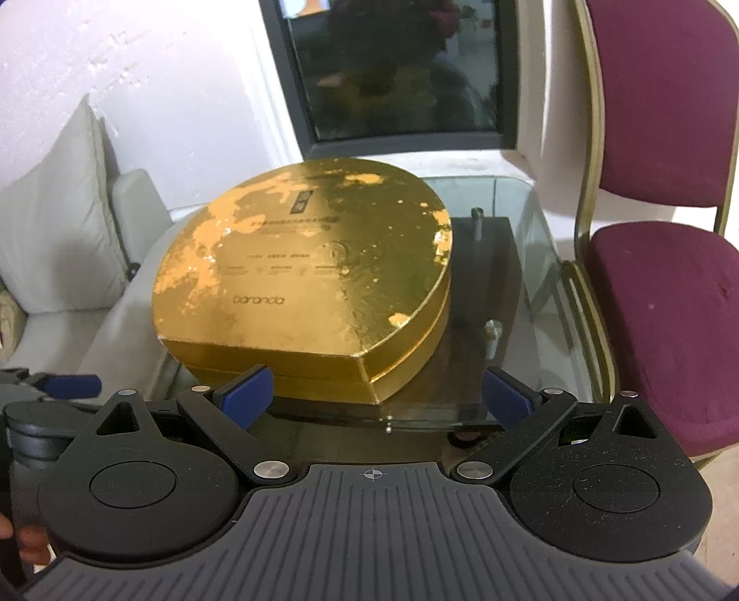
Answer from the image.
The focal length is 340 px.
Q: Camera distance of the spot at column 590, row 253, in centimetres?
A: 44.8 cm
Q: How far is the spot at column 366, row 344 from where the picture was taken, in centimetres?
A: 27.0 cm
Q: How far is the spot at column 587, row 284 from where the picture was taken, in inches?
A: 17.1 in
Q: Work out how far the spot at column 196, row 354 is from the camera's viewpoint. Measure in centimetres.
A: 30.9 cm
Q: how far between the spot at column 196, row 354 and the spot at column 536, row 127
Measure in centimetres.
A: 63.1 cm
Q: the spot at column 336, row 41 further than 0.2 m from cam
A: yes
